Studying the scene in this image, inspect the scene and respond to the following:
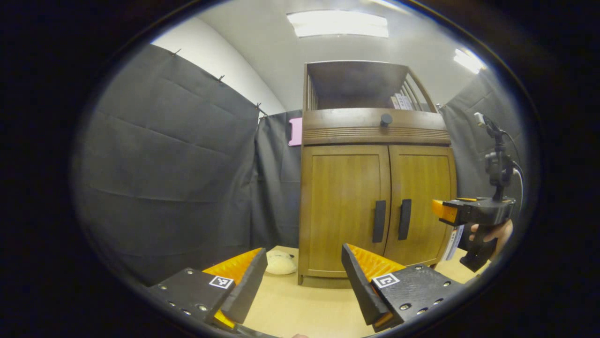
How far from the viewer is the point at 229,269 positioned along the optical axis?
75 mm

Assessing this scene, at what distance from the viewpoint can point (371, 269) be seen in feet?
0.233

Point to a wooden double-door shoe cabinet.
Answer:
[375,188]

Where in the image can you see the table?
(300, 310)

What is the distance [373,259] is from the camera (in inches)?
3.23

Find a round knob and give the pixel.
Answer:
(386, 119)

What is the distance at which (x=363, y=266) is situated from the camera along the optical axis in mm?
77
